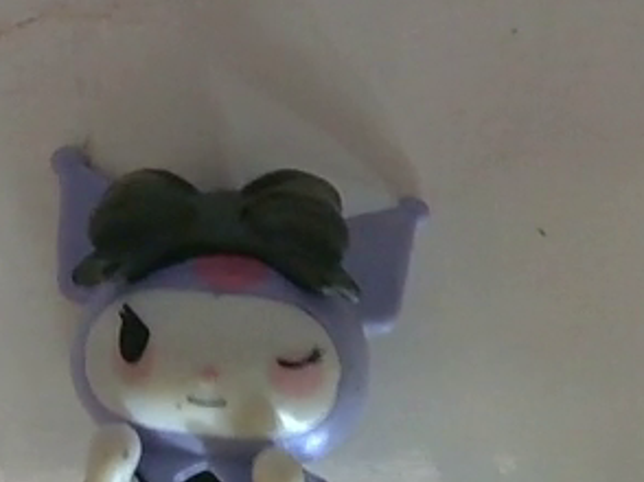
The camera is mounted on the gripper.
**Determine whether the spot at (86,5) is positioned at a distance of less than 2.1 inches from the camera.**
nope

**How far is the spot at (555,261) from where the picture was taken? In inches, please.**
roughly 4.8 inches

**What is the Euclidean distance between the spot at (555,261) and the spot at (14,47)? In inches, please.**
roughly 3.1 inches

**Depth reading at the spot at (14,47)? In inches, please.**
roughly 4.5 inches

